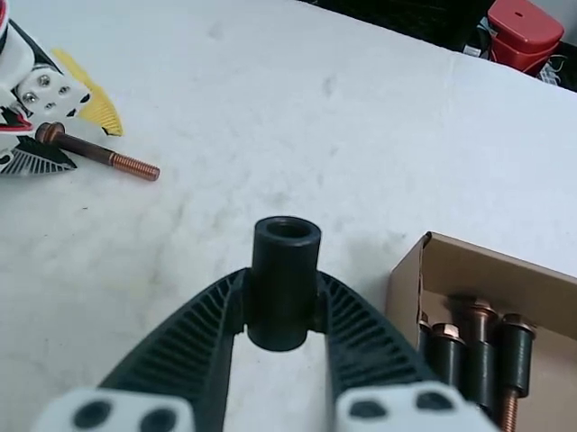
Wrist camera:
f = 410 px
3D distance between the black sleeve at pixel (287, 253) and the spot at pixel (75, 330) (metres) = 0.14
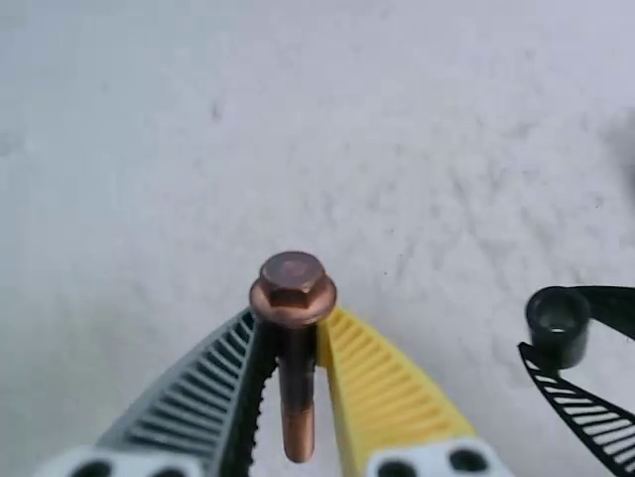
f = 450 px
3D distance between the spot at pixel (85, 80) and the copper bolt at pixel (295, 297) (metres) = 0.30
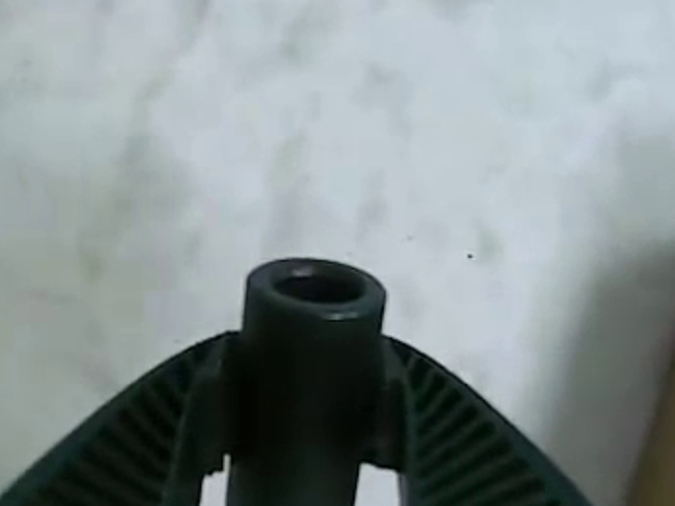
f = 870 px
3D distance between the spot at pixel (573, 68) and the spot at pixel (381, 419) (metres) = 0.13
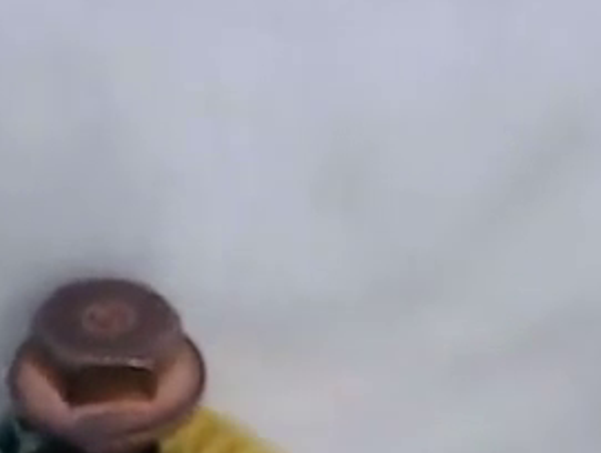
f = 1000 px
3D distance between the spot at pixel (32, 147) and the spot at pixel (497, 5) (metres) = 0.05
